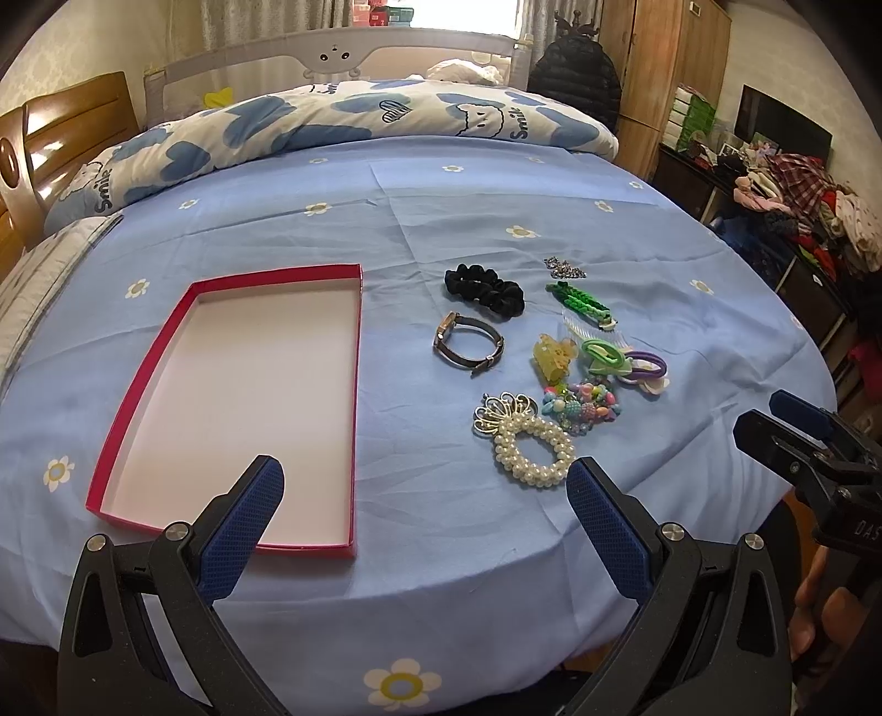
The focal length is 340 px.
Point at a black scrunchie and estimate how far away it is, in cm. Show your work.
Location: (485, 289)
Endpoints: (447, 271), (524, 306)
Apparent size = sqrt((524 - 447)**2 + (306 - 271)**2) = 85 px
Real size ~ 9.3 cm
Depth = focal length * real size / apparent size = 340 * 9.3 / 85 = 37.2 cm
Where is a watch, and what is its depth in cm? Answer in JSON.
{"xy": [469, 343], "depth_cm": 31.3}
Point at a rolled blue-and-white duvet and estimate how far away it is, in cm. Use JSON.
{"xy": [330, 127], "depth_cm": 72.5}
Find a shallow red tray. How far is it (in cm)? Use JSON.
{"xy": [353, 385], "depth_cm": 27.0}
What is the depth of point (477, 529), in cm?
19.1
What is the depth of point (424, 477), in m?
0.22
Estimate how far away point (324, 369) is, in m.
0.28
